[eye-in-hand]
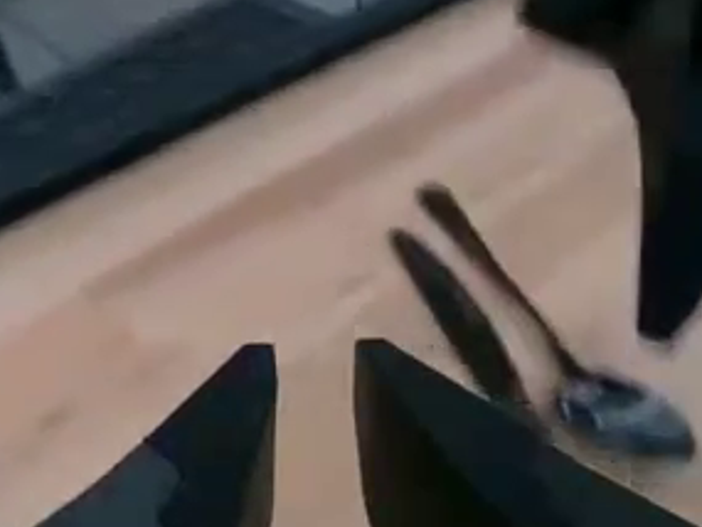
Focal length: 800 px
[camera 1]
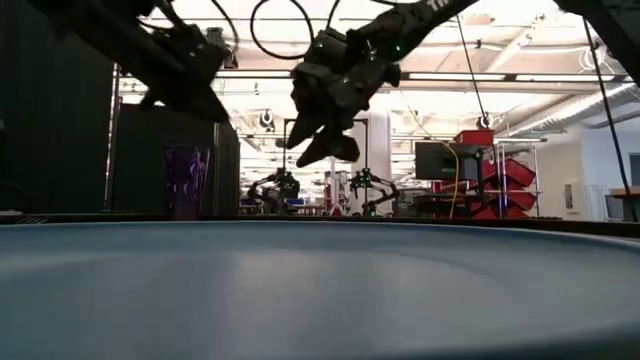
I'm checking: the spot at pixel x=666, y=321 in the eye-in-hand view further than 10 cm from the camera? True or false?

true

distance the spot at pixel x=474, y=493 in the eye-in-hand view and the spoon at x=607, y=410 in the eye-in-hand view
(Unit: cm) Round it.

28

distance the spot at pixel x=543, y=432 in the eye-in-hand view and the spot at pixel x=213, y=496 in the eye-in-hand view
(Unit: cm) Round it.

27

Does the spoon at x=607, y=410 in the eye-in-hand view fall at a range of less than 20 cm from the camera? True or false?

false

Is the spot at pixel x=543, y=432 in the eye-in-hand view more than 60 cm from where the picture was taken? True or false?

false

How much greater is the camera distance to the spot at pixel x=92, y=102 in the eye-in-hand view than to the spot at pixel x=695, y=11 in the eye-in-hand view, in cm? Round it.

59

